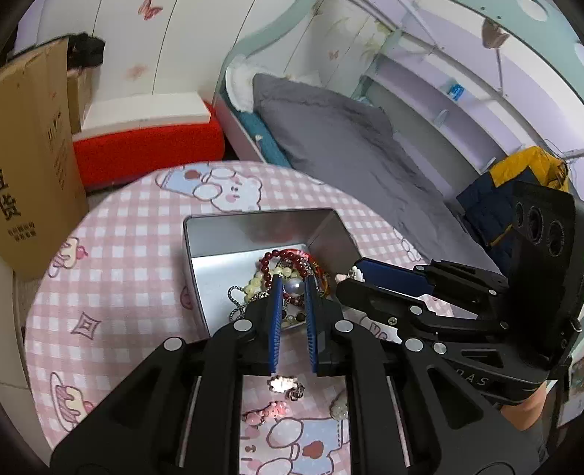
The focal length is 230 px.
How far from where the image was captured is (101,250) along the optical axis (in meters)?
0.161

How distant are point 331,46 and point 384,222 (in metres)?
1.453

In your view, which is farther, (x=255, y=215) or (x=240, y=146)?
(x=240, y=146)

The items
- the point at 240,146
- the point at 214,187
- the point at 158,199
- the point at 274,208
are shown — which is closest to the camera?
the point at 158,199

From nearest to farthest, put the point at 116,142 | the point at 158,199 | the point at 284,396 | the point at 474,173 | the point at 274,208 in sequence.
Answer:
the point at 284,396, the point at 158,199, the point at 274,208, the point at 116,142, the point at 474,173

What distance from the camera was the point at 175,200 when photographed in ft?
0.751

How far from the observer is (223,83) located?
39.11 inches

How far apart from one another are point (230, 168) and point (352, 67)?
1.682 m

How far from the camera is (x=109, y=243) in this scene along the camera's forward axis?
0.169 m

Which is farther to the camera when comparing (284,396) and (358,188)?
(358,188)

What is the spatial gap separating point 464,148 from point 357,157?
0.864 meters

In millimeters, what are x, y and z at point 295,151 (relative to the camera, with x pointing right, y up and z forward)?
(12, 329, 831)

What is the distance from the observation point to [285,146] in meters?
0.855

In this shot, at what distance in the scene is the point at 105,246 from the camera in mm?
165

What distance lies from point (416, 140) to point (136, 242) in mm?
1741

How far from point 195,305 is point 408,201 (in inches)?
38.41

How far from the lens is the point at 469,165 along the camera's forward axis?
42.84 inches

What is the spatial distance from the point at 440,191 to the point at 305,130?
3.474 feet

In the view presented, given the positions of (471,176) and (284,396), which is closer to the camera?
(284,396)

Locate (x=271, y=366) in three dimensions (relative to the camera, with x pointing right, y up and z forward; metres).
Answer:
(-0.007, -0.044, 0.069)

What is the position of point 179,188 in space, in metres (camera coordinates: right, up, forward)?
(-0.131, 0.055, 0.239)

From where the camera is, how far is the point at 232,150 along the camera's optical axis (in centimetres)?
111.8

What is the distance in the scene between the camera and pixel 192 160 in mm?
1025
